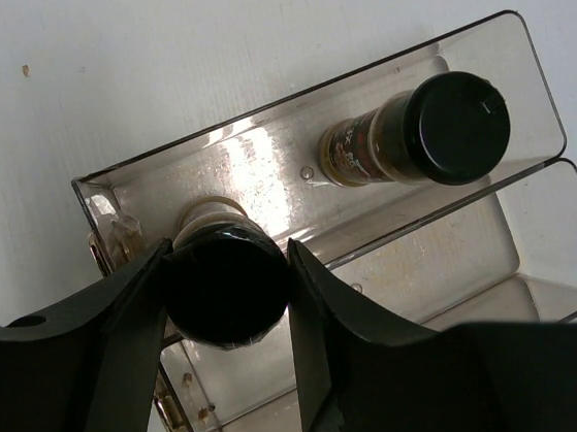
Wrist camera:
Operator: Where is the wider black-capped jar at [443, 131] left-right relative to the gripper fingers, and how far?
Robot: Close to 0.08 m right.
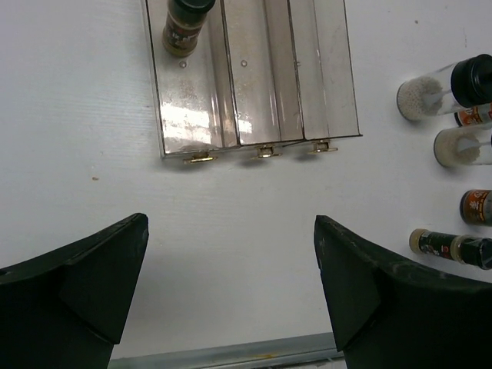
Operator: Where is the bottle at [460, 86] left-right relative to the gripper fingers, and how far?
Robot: Close to 0.28 m right.
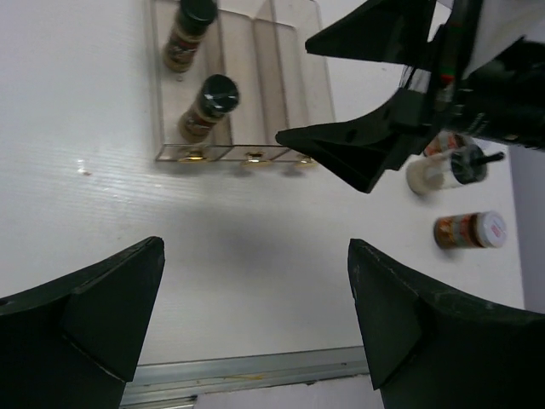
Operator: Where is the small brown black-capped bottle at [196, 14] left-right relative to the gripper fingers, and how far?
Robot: Close to 0.07 m left.
